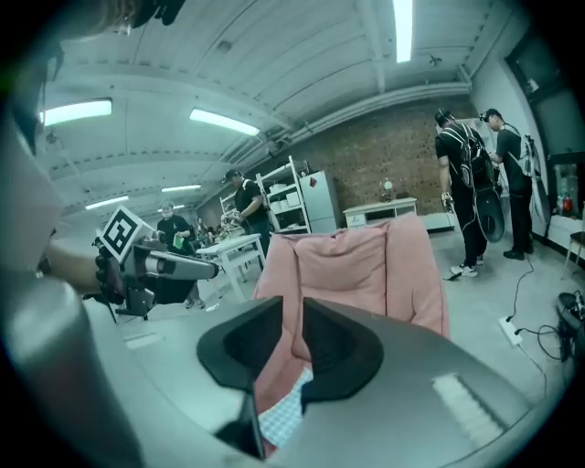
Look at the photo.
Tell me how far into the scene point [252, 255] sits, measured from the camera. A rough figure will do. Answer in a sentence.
The z-distance from the camera to point [252, 255] is 166 centimeters.

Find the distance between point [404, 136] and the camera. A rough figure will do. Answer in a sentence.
The estimated depth of point [404, 136] from the camera is 182 centimeters.

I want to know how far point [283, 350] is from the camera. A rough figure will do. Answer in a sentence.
The range from the camera to point [283, 350] is 40 centimeters.

